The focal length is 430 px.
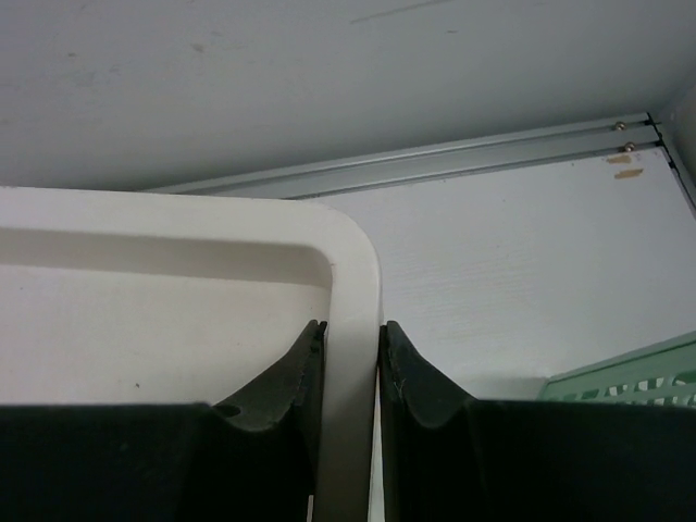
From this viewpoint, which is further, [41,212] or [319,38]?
[319,38]

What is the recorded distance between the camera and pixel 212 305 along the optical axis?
166 mm

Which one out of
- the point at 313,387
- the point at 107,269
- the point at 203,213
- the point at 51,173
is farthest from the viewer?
the point at 51,173

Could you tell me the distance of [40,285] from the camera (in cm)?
17.2

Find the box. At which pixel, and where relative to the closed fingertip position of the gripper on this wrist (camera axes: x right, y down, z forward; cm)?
(353,273), offset (0.2, -2.0, -1.6)

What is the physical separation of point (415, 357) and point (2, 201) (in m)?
0.151

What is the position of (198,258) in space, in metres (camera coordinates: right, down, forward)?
(-0.055, -0.002, 0.153)

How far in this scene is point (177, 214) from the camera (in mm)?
143

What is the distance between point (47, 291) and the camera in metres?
0.171

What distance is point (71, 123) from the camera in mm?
404

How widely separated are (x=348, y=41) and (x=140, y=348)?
31.6 cm

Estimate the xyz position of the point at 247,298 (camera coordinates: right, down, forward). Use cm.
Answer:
(-4.1, 1.3, 16.6)

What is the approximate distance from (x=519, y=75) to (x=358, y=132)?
0.175 m

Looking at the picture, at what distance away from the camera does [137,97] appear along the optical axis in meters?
0.390

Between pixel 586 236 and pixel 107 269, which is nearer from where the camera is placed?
pixel 107 269

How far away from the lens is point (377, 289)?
0.132 meters

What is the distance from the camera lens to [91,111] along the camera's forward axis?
39.6 cm

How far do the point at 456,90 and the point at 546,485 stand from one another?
1.513 feet
